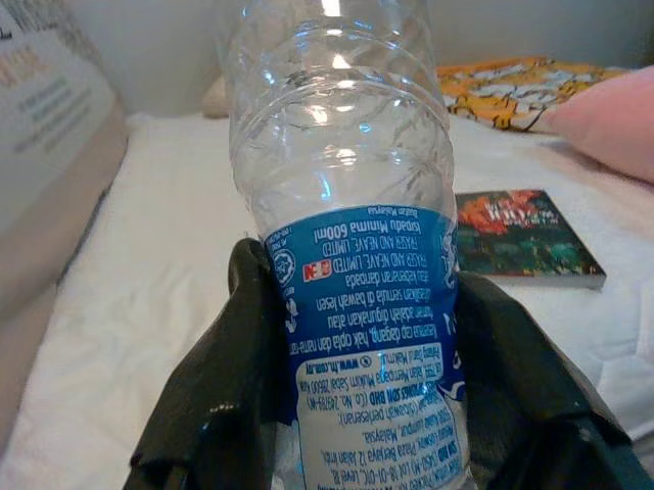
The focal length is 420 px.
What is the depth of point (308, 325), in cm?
7.2
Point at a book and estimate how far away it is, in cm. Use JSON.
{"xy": [516, 240], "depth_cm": 47.9}
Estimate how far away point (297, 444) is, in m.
0.071
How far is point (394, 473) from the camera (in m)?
0.066
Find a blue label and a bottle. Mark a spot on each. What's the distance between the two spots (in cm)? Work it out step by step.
Blue label: pixel (366, 280), depth ≈ 7.1 cm
Bottle: pixel (341, 148), depth ≈ 8.4 cm
Difference in the image plane ≈ 2.6 cm
Depth difference = 8.4 − 7.1 = 1.3 cm
Distance = √(difference in the image plane² + depth difference²) = √(2.6² + 1.3²) = 2.9 cm
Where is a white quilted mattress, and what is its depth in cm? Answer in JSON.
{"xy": [144, 288], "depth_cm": 45.9}
